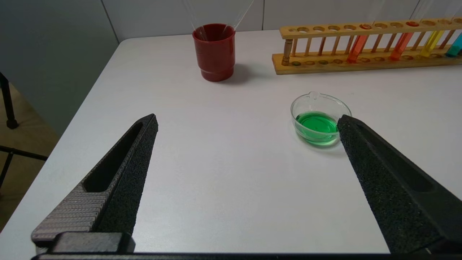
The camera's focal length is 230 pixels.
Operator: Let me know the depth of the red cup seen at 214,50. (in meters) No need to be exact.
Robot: Looks like 0.43 meters.
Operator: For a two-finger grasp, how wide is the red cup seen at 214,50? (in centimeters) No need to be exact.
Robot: Just about 7 centimeters.
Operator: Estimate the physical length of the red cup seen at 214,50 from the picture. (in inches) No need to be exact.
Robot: My estimate is 5 inches.
